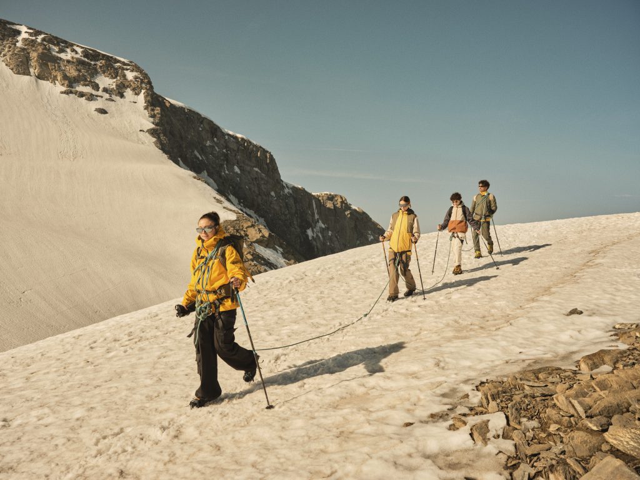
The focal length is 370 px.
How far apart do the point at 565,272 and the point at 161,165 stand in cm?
4929

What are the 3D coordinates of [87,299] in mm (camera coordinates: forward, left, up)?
(22875, 14477, -3712)

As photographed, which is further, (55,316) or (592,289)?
(55,316)

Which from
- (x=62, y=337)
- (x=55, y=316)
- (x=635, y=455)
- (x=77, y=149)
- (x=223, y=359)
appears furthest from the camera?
(x=77, y=149)

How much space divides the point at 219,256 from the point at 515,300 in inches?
307

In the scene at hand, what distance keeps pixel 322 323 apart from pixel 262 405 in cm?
451

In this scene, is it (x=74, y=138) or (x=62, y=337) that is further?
(x=74, y=138)

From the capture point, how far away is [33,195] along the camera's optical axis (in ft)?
113

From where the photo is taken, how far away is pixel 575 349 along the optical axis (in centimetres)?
562

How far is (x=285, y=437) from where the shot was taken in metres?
4.50

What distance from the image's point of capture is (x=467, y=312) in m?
9.16

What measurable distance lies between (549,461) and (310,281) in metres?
12.5

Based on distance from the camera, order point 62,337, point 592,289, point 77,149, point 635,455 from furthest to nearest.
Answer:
1. point 77,149
2. point 62,337
3. point 592,289
4. point 635,455

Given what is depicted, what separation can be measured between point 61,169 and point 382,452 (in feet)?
166

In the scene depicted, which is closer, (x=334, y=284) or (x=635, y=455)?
(x=635, y=455)

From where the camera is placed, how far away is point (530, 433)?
3543 millimetres

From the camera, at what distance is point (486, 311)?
9055mm

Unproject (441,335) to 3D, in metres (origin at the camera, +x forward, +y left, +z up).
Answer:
(7.70, -2.54, -2.01)

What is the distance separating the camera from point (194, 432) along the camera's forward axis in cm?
508

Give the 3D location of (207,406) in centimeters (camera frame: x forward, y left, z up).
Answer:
(586, 180, -265)

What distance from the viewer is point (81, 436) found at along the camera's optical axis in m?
5.26

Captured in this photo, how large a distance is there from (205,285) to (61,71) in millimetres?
81791

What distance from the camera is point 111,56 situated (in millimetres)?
78562
